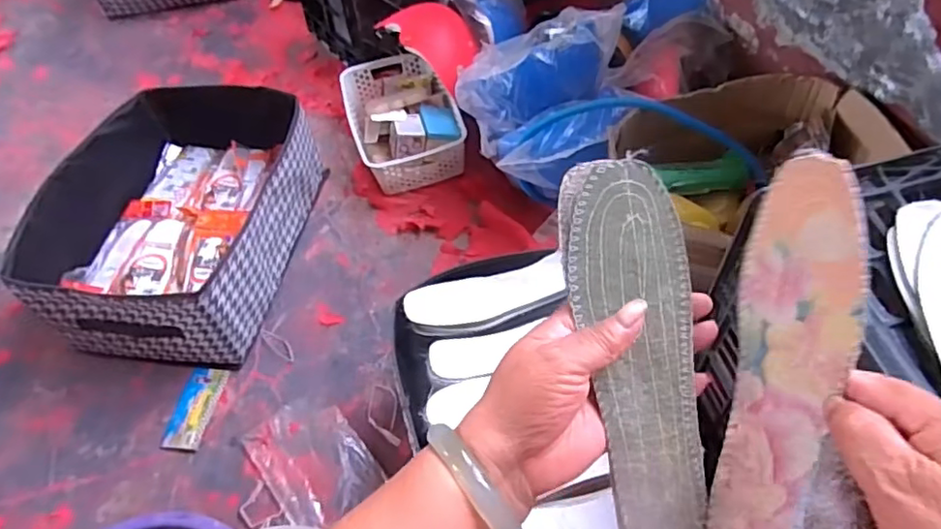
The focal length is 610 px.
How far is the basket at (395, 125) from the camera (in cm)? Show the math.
Opposite edges: (385, 57), (428, 186)
Real span: about 26.3 cm
Apparent span = sqrt((428 - 385)^2 + (186 - 57)^2) = 136 px
Distance = focal length * real span / apparent span = 610 * 26.3 / 136 = 118.0 cm
